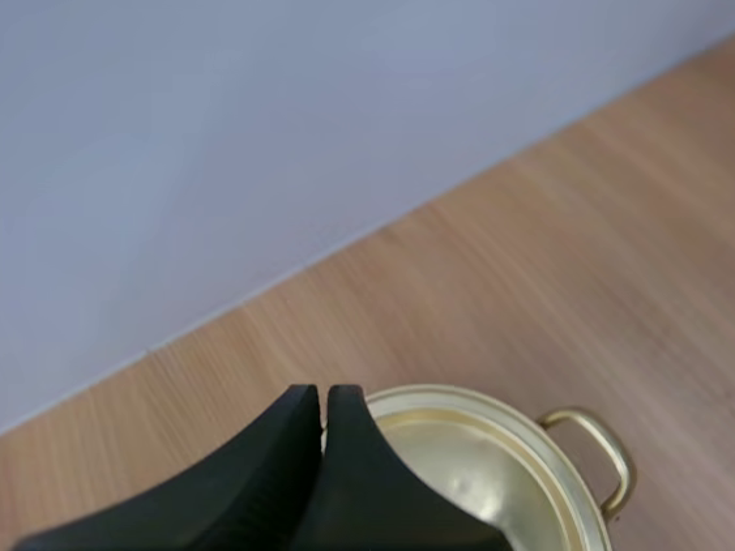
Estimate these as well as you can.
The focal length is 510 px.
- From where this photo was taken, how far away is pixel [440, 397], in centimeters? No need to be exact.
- Close to 28 cm.
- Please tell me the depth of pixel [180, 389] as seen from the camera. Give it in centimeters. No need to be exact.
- 38 cm or so.
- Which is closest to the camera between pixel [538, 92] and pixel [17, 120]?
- Looks like pixel [17, 120].
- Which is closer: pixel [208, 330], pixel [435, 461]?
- The closer one is pixel [435, 461].
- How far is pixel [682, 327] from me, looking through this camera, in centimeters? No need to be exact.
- Roughly 36 cm.
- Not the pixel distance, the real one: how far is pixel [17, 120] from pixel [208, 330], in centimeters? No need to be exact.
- I'd say 21 cm.
